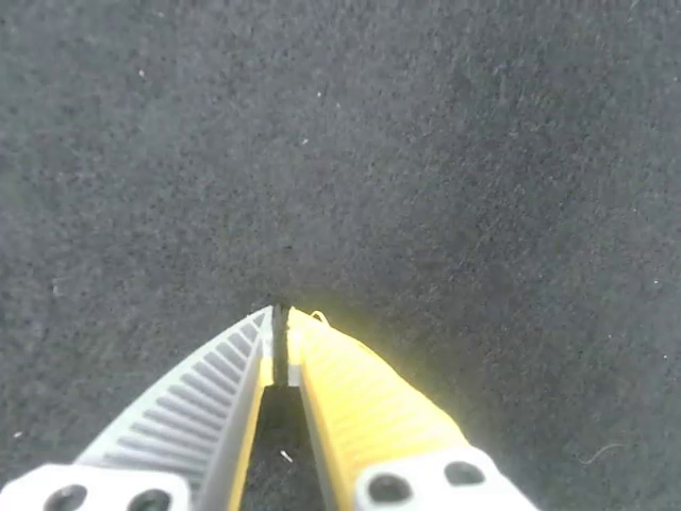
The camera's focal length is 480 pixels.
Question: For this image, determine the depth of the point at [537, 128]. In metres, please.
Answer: 0.161 m

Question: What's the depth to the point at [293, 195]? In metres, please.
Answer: 0.138 m

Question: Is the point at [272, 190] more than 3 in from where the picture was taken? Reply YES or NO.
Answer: YES

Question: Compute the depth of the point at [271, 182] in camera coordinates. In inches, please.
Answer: 5.3 in

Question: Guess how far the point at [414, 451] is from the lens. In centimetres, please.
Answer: 8.0 cm

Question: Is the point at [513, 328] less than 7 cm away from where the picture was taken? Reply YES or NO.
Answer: NO

